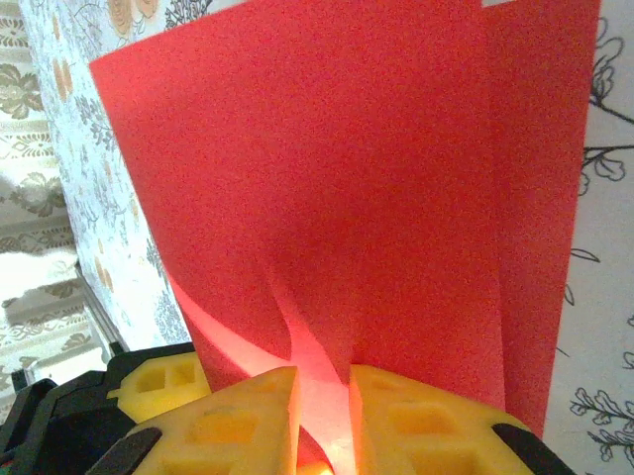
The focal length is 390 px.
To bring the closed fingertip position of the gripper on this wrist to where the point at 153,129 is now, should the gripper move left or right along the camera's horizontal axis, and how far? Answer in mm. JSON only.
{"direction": "left", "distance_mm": 39}

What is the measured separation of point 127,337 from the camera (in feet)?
1.36

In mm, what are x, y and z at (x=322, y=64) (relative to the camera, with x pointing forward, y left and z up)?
(73, 0, 33)

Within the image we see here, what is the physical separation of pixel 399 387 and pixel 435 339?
1.4 centimetres

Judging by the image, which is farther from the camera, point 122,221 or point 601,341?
point 122,221

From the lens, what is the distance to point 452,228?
0.07 meters

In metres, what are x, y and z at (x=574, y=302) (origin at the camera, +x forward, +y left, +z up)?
(0.069, -0.046, -0.012)

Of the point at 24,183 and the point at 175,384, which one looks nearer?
the point at 175,384

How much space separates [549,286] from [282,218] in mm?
55

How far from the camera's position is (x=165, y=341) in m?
0.29

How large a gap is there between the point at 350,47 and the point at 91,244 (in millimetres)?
464

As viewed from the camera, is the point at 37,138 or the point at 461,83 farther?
the point at 37,138

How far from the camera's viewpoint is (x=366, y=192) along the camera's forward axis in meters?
0.08

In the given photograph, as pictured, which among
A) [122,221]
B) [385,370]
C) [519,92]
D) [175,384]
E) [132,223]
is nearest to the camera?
[519,92]

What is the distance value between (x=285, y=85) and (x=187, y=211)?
1.55 inches

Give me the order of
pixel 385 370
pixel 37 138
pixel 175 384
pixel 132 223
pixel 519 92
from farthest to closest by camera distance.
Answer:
pixel 37 138
pixel 132 223
pixel 175 384
pixel 385 370
pixel 519 92

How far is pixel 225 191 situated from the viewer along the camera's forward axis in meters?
0.09

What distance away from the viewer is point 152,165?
0.09 m

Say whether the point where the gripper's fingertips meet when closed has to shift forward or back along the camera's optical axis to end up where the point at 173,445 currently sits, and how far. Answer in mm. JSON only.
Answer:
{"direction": "back", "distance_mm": 34}

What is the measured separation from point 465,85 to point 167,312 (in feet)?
0.84

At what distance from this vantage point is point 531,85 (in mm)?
63

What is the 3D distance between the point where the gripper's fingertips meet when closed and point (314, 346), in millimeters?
9

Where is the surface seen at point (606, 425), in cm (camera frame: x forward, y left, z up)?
(7.0, -5.2, -3.4)

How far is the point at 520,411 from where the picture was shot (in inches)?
3.19

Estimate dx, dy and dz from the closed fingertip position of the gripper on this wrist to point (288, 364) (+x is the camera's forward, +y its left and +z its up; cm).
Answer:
(0.9, 0.9, 0.2)

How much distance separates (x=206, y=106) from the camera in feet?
0.27

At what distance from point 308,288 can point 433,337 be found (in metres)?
0.03
